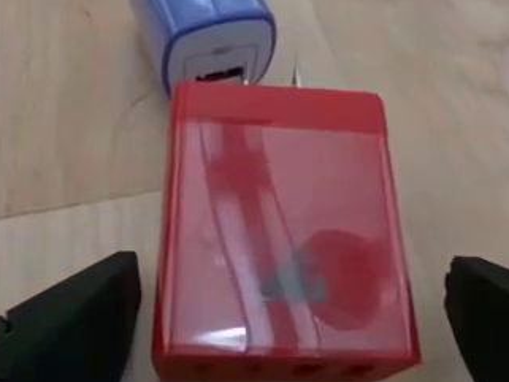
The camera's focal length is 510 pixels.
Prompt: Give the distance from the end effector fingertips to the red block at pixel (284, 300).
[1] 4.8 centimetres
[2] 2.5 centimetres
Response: [2] 2.5 centimetres

